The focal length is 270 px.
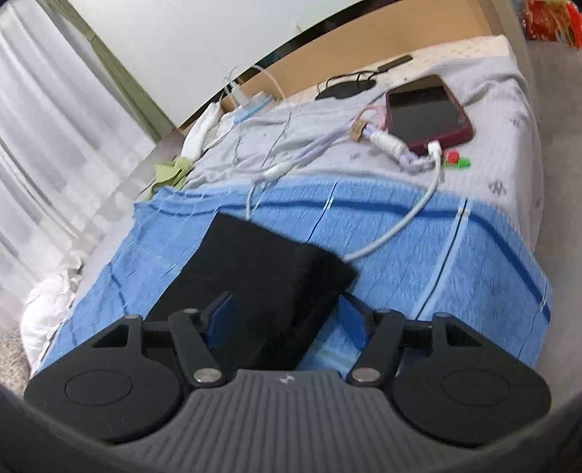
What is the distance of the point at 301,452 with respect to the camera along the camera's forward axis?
0.035m

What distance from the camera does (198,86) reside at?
3.271 feet

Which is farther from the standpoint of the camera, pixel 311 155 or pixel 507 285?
pixel 311 155

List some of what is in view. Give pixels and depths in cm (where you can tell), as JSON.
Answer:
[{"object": "pant leg", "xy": [262, 262]}, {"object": "phone", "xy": [429, 108], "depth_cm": 23.4}]

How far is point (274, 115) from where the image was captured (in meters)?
0.593

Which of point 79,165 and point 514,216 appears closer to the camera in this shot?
point 514,216

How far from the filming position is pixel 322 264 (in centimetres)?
16.4

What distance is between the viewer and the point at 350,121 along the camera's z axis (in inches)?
12.79

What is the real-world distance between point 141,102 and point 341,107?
1552 mm

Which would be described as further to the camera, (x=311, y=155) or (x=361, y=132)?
(x=311, y=155)

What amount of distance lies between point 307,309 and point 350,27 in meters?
0.581

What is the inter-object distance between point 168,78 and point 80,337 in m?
1.157

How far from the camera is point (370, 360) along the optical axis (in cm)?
6.2

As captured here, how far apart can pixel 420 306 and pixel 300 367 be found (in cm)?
7.4

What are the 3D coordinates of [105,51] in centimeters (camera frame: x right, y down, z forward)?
(-114.5, -112.3, 113.6)

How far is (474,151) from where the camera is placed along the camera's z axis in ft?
0.576

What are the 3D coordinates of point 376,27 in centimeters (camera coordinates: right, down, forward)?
(18.1, -41.6, 42.2)

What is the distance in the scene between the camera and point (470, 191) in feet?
0.509
